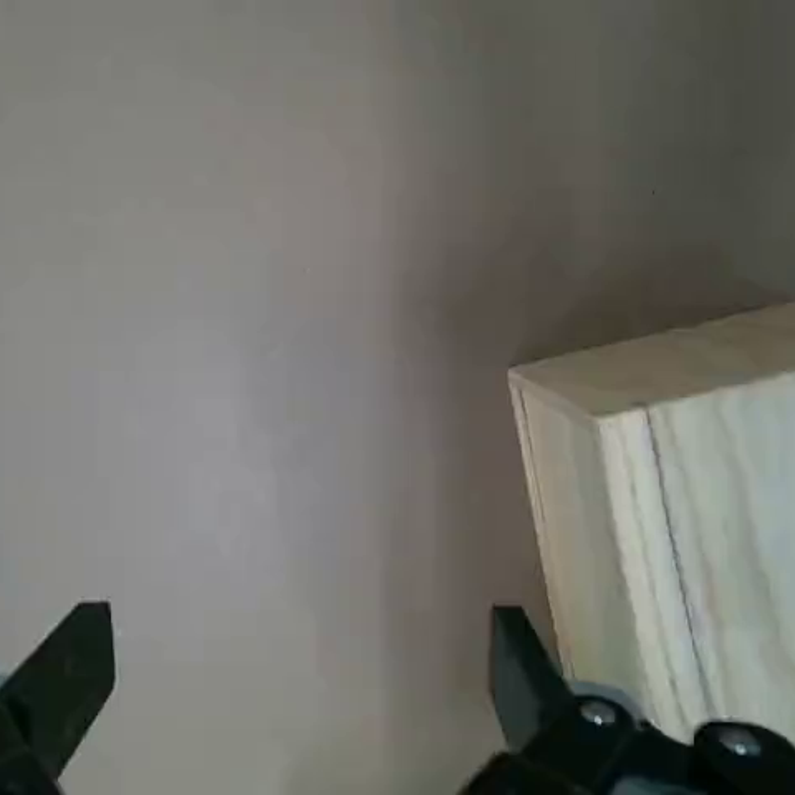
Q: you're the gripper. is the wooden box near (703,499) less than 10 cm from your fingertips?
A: no
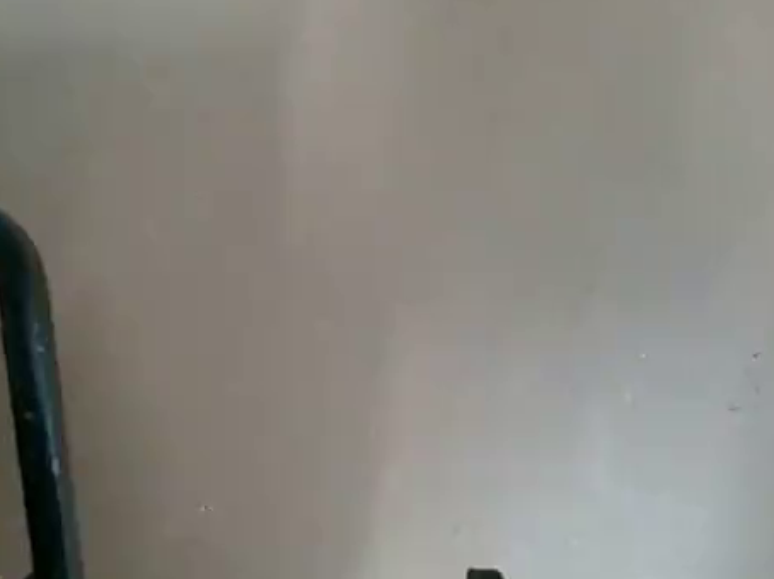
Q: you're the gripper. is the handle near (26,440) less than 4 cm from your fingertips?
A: no
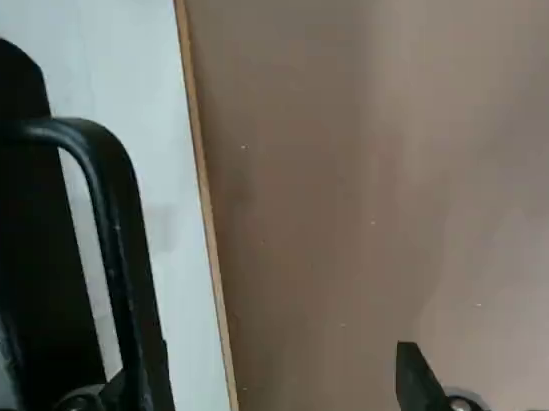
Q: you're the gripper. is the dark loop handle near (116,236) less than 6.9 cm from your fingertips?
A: no
